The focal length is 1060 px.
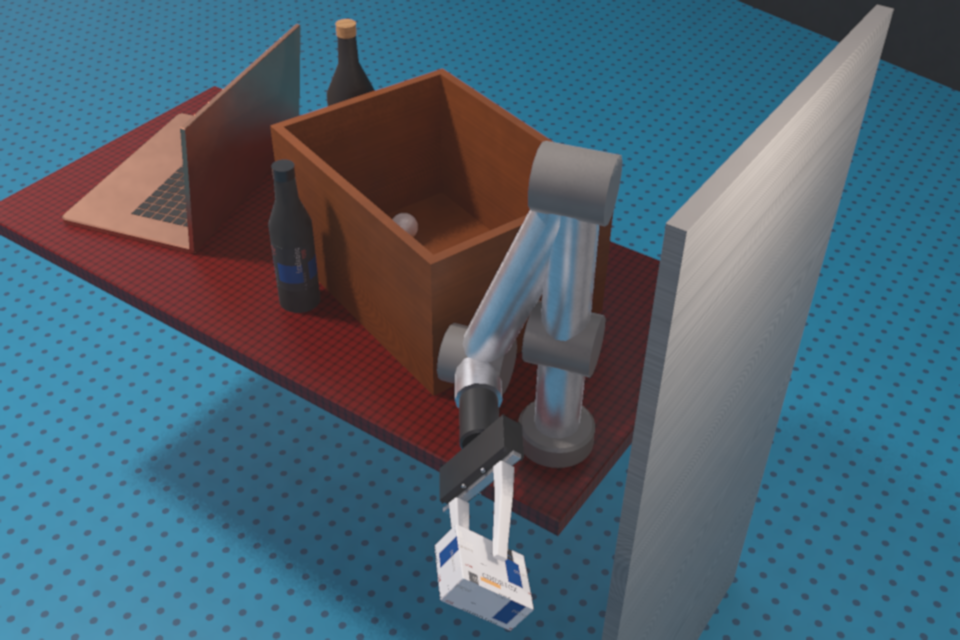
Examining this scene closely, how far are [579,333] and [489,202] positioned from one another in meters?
0.514

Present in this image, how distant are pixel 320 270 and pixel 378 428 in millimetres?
308

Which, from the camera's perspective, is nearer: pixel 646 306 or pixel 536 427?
pixel 536 427

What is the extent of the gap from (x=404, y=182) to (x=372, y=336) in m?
0.324

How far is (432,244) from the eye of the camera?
165.8 centimetres

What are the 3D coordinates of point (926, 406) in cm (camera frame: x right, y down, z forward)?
(98.1, 19.0, 232.4)

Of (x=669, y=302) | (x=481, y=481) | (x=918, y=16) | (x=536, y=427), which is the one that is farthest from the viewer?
(x=918, y=16)

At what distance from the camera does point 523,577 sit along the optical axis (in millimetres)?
1089

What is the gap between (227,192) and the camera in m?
1.676

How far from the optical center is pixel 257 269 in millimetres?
1609

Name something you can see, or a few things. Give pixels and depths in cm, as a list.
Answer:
- laptop [210,160]: 158.5 cm
- bottle [292,244]: 145.3 cm

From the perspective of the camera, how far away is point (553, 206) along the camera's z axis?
42.05 inches

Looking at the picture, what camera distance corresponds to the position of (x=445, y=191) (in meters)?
1.759

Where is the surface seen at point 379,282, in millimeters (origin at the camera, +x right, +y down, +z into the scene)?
(-134, -50, 1406)

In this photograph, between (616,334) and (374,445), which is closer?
(616,334)

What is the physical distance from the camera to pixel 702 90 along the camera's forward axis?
3.408 metres

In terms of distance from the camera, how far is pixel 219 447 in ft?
7.235

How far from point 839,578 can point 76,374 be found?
1.662m
